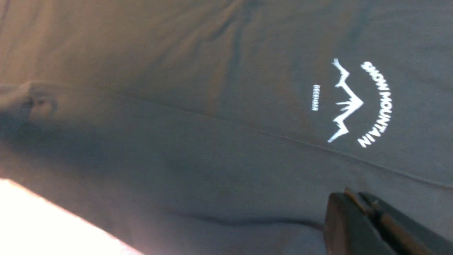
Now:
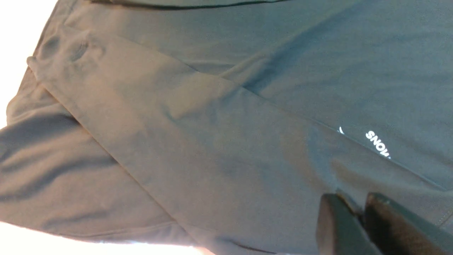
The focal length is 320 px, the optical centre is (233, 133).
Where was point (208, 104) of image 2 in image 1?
[194, 43]
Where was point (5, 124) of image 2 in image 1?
out of view
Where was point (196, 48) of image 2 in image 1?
out of view
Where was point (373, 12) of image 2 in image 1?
out of view
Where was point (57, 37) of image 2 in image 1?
out of view
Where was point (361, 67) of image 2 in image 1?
out of view
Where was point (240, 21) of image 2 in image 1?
out of view
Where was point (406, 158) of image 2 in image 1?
[406, 88]
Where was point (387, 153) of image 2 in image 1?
[385, 84]
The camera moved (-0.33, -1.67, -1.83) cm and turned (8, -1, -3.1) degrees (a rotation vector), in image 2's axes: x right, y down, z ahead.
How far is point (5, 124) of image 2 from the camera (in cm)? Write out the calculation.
In image 1: out of view, so can't triangulate
Estimated depth ≈ 42.6 cm
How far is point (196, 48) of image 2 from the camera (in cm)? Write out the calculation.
In image 1: out of view, so can't triangulate
Estimated depth ≈ 43.7 cm
